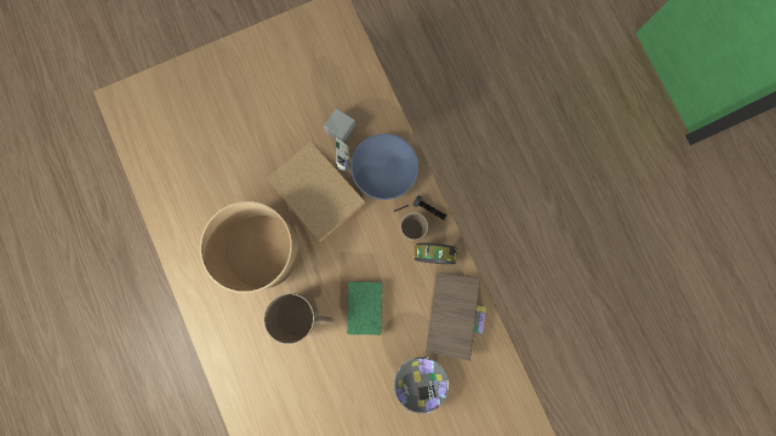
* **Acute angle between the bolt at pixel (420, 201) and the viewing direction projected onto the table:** 62°
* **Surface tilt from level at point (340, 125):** 1°
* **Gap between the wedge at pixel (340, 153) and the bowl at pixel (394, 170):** 0.6 inches
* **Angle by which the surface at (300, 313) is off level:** 0°
